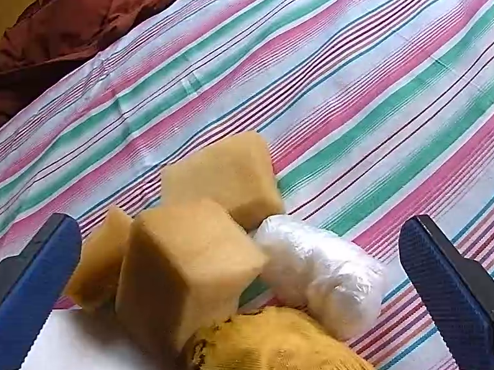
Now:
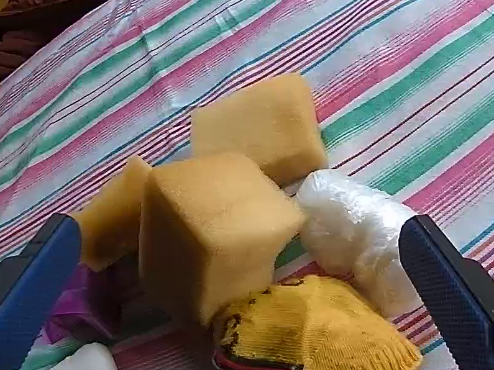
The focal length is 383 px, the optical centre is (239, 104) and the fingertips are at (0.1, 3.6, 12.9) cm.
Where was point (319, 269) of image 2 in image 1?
[279, 301]
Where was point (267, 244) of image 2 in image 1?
[237, 278]
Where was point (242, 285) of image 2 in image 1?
[211, 315]
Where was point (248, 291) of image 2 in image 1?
[213, 320]
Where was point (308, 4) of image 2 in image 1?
[265, 65]
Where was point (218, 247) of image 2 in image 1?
[197, 282]
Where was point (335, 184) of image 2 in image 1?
[284, 225]
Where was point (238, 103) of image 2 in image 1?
[203, 160]
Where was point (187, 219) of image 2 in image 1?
[171, 258]
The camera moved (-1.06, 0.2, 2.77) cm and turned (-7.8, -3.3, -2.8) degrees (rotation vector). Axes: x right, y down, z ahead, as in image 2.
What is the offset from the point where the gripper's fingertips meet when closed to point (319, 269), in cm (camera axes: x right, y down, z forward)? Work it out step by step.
Match in image 1: (279, 301)
Lens distortion: too large to triangulate
Depth by eye ≈ 17.9 cm
Right of the camera ≈ 4.1 cm
Down from the camera ≈ 8.4 cm
Offset = (right, down, depth) - fingertips = (4.1, 8.4, 17.9) - (0.1, 3.6, 12.9) = (4.0, 4.8, 5.0) cm
Between the fingers? no
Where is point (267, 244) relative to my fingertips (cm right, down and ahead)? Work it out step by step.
Match in image 1: (237, 278)
Lens distortion: too large to triangulate
Depth by eye ≈ 13.8 cm
Right of the camera ≈ 1.1 cm
Down from the camera ≈ 5.3 cm
Offset = (right, down, depth) - fingertips = (1.1, 5.3, 13.8) - (0.1, 3.6, 12.9) = (1.0, 1.7, 0.9) cm
Between the fingers? no
